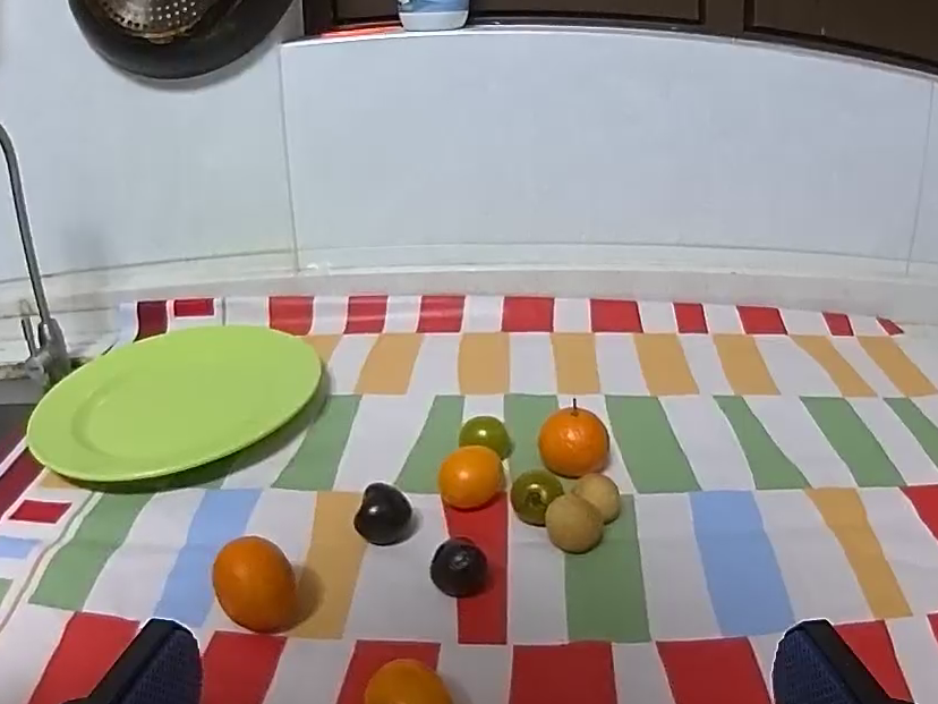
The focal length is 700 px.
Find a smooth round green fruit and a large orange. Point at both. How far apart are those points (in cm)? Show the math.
Smooth round green fruit: at (536, 489), depth ≈ 35.4 cm
Large orange: at (574, 442), depth ≈ 38.7 cm
Offset across the image ≈ 3.3 cm
Depth offset = 38.7 − 35.4 = 3.3 cm
Distance = √(offset across the image² + depth offset²) = √(3.3² + 3.3²) = 4.7 cm
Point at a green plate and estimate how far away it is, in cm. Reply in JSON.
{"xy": [171, 401], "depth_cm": 47.8}
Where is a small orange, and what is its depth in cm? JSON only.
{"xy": [253, 576], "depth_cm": 28.1}
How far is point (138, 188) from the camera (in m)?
0.567
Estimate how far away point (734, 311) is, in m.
0.598
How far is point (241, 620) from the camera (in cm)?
28.7
